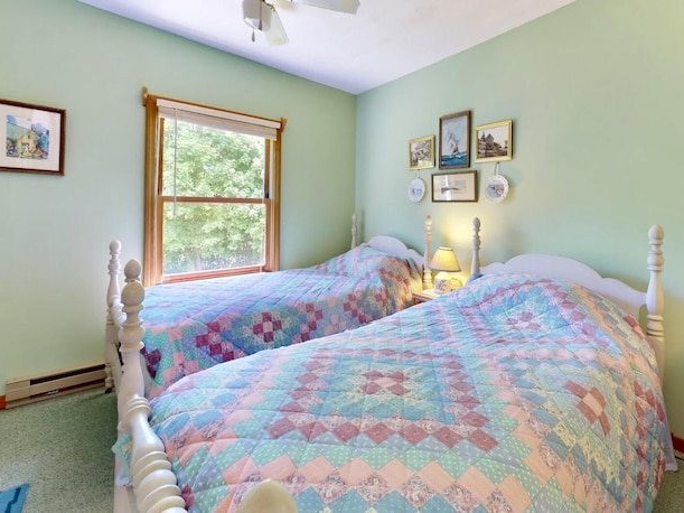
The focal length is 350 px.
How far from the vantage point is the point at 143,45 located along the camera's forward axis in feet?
8.71

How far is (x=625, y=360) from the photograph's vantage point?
1402mm

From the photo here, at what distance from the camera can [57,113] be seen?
235 cm

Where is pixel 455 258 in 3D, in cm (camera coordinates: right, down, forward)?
(92, 1, 280)

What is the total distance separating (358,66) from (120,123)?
2065 millimetres

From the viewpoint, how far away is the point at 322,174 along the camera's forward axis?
372cm

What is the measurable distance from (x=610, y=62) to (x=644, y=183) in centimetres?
76

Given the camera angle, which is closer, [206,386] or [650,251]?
[206,386]

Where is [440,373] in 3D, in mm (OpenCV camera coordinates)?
(351, 417, 1230)

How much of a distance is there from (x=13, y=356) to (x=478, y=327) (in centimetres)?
293

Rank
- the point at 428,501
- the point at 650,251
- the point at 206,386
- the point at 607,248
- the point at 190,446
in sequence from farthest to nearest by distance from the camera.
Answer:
1. the point at 607,248
2. the point at 650,251
3. the point at 206,386
4. the point at 190,446
5. the point at 428,501

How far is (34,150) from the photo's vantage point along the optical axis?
2.28m

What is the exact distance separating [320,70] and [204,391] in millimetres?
3147

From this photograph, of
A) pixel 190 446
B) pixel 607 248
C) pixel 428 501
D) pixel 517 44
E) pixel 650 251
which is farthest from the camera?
pixel 517 44

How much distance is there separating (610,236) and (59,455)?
3.32 meters

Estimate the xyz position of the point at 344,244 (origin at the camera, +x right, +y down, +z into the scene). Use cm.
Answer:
(2, -13, 396)

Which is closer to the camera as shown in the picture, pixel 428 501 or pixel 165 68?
pixel 428 501

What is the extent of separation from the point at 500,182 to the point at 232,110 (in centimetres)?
235

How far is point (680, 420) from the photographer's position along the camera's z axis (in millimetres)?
1894

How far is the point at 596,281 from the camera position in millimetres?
2018

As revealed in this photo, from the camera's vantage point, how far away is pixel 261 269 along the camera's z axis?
3.42m

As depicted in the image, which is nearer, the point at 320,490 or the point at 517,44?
the point at 320,490

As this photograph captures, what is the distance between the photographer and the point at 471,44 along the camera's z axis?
2.74m
